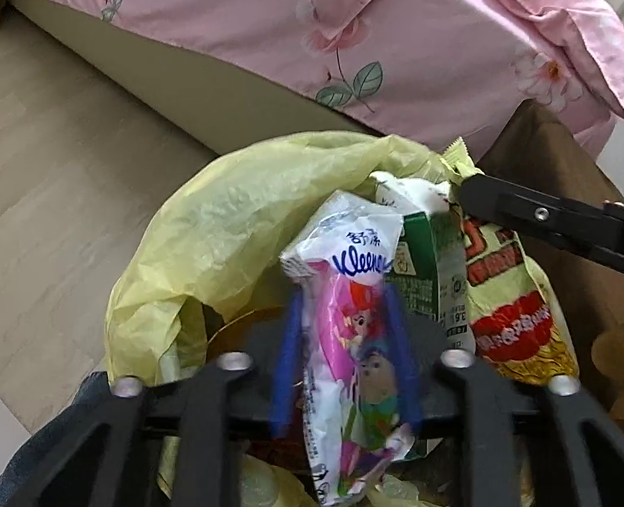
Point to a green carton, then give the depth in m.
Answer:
[426, 268], 0.156 m

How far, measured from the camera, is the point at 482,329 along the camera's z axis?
135 mm

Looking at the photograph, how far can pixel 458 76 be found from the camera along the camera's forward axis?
0.417 m

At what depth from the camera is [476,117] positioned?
17.56 inches

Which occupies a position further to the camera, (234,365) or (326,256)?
(326,256)

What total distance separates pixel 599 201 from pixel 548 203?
27.1 centimetres

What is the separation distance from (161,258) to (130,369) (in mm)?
41

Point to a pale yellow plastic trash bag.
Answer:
[229, 221]

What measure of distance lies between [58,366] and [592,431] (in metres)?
0.674

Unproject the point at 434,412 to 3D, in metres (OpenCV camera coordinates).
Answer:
(0.025, 0.035, 0.068)

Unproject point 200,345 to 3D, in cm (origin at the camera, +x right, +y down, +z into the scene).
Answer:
(-4.1, 3.4, 12.3)

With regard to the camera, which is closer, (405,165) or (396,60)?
(405,165)

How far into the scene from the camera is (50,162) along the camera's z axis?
63.1 centimetres

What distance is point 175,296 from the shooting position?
0.117m

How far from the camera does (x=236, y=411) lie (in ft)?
0.235

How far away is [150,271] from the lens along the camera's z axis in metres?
0.116

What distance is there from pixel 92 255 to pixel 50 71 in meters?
0.642

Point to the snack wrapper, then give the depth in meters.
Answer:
(514, 314), 0.129 meters

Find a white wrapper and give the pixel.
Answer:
[409, 188]

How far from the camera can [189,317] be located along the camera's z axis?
121 mm

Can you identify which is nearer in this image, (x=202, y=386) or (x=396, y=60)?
(x=202, y=386)
